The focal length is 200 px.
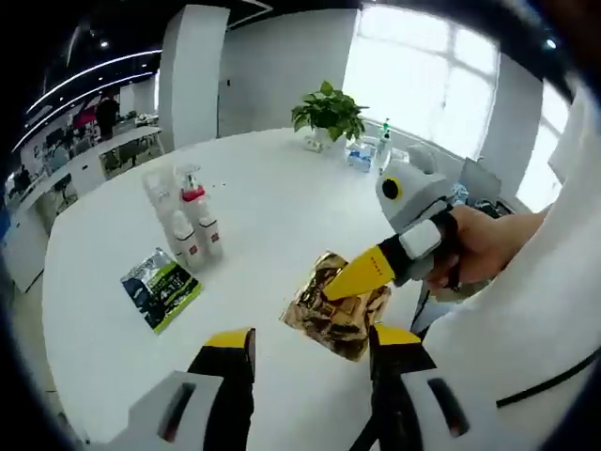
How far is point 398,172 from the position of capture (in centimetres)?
17.7

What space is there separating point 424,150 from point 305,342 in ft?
0.924

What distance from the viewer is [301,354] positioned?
235 millimetres

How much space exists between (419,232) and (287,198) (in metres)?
0.439

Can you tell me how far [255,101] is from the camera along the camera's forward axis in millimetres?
2410

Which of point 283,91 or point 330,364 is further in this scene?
point 283,91

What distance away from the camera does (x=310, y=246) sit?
0.402 m

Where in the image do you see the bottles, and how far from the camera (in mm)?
(188,246), 264 mm

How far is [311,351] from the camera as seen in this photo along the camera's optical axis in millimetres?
241

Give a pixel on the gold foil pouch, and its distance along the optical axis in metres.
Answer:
(338, 305), 0.124 metres

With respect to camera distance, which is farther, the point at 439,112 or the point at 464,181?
the point at 439,112

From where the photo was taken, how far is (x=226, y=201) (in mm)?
483

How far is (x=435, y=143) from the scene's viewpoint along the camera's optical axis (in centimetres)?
166.9

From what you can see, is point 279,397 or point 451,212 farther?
point 279,397

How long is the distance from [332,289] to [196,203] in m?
0.252

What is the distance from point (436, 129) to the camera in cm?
159.2

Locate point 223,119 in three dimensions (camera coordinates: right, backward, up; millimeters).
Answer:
(-1517, -2824, 2104)

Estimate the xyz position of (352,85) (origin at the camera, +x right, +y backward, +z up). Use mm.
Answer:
(509, -1794, 1801)

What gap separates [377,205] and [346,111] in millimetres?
558
